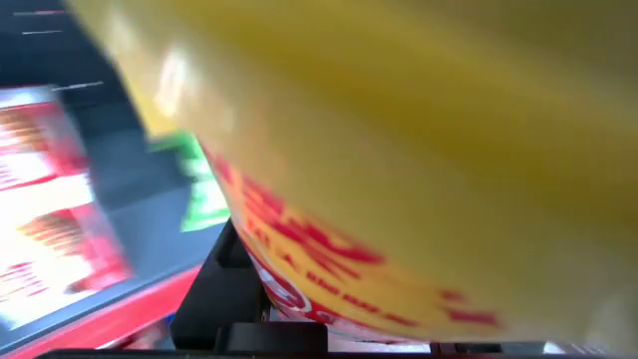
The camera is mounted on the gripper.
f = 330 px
camera depth of pixel (131,126) (cm) = 55.1
estimated 3D distance, pixel (31,328) to pixel (107,101) (cm) = 32.5
pixel (72,25) distance from lens (cm) = 41.5
sensor-to-pixel (177,250) distance (cm) = 40.7
pixel (31,328) camera range (cm) = 32.6
distance from camera to pixel (107,101) (cm) = 50.3
3D dist pixel (57,329) to pixel (177,250) (cm) = 13.4
pixel (57,329) range from camera (cm) = 33.0
